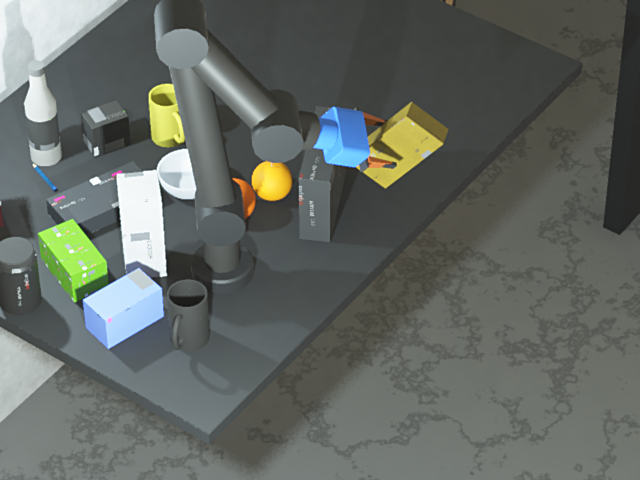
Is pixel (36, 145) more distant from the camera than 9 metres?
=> no
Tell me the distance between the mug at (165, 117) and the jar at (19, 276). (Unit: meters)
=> ~0.52 metres
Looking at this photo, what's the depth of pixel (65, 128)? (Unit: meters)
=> ~4.75 metres
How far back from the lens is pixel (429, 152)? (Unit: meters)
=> ~4.23 metres
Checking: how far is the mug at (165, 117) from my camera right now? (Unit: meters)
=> ~4.65 metres
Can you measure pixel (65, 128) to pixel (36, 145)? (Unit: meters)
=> ~0.13 metres
